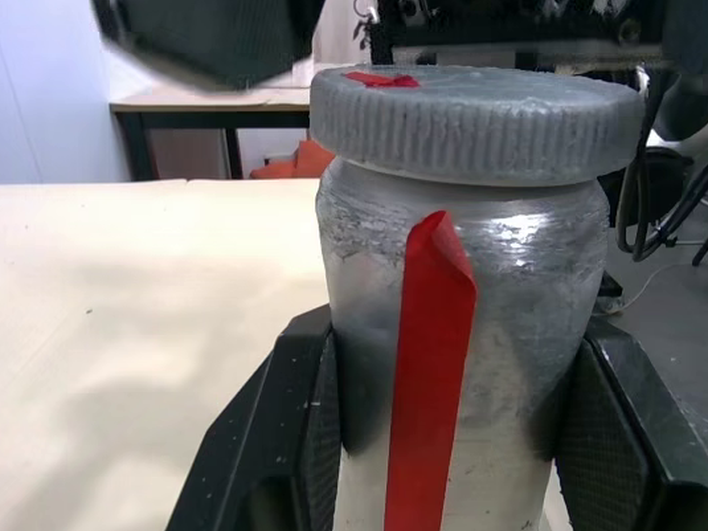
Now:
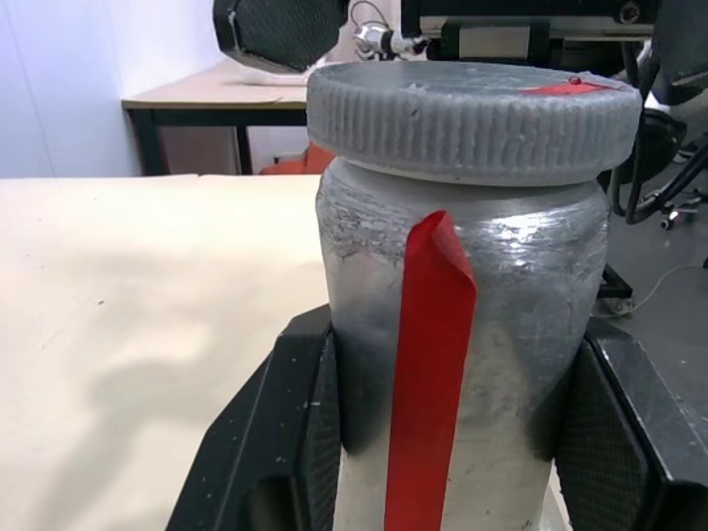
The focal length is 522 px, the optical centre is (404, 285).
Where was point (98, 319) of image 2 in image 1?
[86, 329]
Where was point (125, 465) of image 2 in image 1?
[114, 479]
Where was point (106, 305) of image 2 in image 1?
[94, 314]
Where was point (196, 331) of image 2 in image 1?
[186, 340]
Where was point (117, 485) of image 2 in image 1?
[106, 500]
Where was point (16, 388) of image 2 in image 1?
[3, 401]
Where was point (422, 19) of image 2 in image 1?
moved
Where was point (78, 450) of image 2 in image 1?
[67, 465]
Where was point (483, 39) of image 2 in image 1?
hidden
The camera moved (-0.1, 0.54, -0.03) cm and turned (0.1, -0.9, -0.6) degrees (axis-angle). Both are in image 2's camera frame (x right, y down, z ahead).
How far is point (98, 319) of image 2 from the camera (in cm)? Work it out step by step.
Match in image 1: (86, 329)
Lens distortion: small
With the camera's turn undone = (86, 329) rotated by (-0.1, 0.9, 0.6) degrees = (97, 326)
Shift in y = 326 − 319 = 7 px, too small to triangulate
Depth ≈ 40.9 cm
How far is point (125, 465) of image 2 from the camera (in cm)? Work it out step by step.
Match in image 1: (114, 479)
Lens distortion: small
With the camera's turn undone = (114, 479) rotated by (-0.1, 0.9, 0.6) degrees = (122, 475)
Shift in y = 475 − 465 = 10 px
Pixels from centre = 475 − 285 = 190 px
Depth = (focal length × move down − pixels from centre × move ahead) ÷ shift = (522 × 0.54 − 190 × (-0.03)) ÷ 10 = (281.88 − (-5.7)) ÷ 10 = 287.58 ÷ 10 = 28.8 cm
